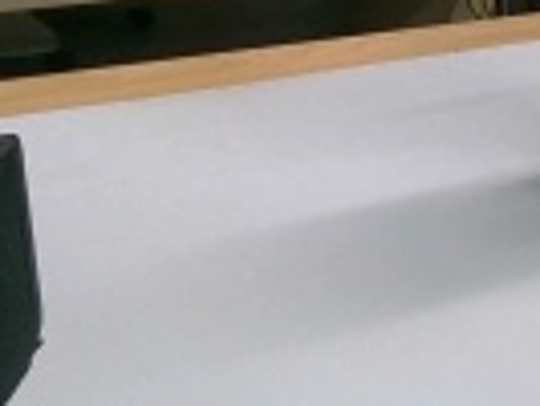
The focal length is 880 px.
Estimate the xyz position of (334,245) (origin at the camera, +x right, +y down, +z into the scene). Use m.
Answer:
(0.026, 0.016, 0.351)

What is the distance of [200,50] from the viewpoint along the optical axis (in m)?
2.156

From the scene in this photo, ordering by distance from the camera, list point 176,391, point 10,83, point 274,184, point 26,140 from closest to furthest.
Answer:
1. point 176,391
2. point 274,184
3. point 26,140
4. point 10,83

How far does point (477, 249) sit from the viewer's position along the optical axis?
348 mm

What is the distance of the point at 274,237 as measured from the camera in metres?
0.355

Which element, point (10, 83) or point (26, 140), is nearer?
point (26, 140)

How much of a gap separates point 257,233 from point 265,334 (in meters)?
0.063

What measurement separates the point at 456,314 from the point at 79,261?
14.0cm

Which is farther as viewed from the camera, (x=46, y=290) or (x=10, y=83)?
(x=10, y=83)

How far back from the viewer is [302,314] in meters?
0.313

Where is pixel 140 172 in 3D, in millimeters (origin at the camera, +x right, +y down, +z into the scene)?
(-56, -14, 399)

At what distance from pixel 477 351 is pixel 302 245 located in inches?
3.37

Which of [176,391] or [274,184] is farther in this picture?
[274,184]

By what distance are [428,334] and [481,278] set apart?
0.041 meters

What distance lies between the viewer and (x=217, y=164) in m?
0.407

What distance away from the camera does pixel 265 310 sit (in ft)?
1.037

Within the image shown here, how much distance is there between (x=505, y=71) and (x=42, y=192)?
27.5 cm

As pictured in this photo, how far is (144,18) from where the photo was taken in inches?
89.70

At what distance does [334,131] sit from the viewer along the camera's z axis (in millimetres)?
439

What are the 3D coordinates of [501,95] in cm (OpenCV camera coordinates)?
(12.9, -6.0, 47.7)

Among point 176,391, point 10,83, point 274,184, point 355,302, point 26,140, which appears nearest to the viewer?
point 176,391

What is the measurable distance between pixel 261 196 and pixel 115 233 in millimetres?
64

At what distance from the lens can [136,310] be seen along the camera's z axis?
0.316 meters
